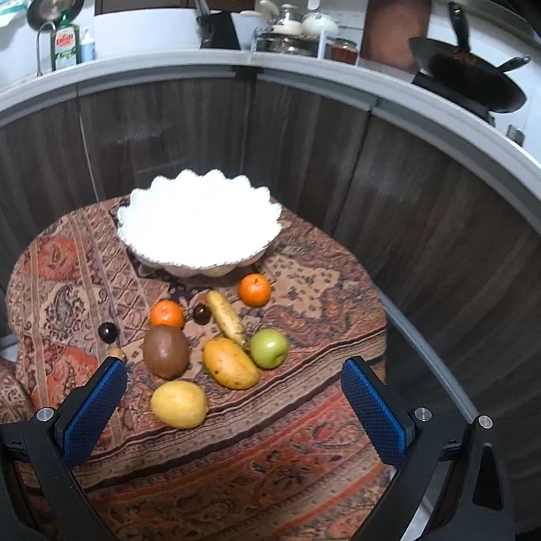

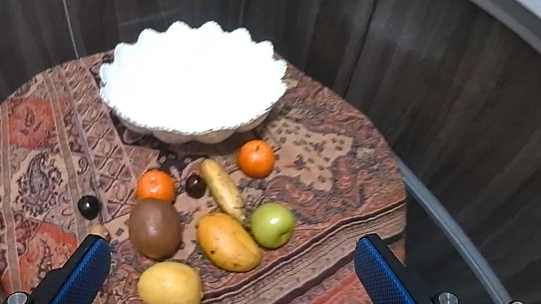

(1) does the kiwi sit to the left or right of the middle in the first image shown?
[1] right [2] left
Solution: [2]
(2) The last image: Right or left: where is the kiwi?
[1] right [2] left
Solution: [2]
